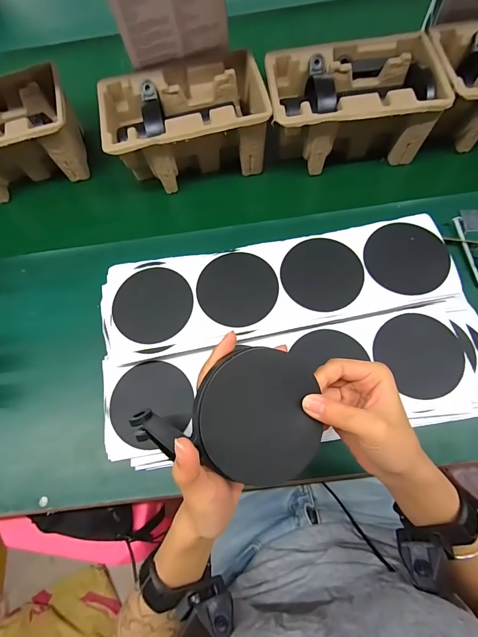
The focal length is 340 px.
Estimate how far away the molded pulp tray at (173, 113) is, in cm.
50.0
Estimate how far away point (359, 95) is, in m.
0.435
